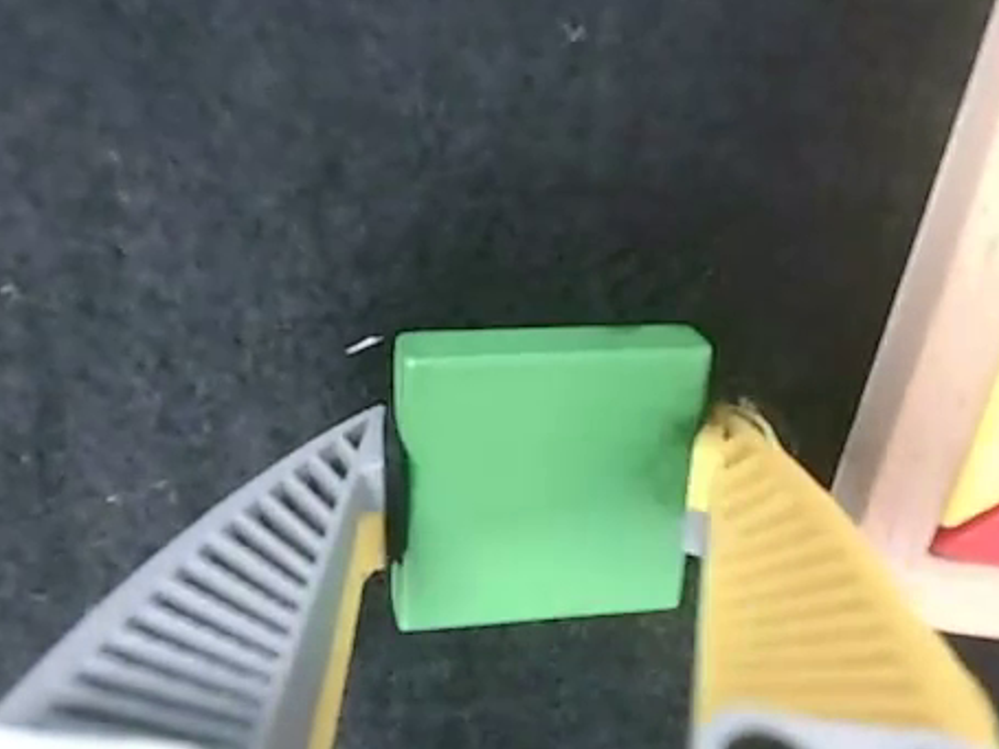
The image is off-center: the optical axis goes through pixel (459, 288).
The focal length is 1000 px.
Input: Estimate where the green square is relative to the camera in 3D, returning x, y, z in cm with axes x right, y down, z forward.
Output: (1.0, 1.6, 10.9)
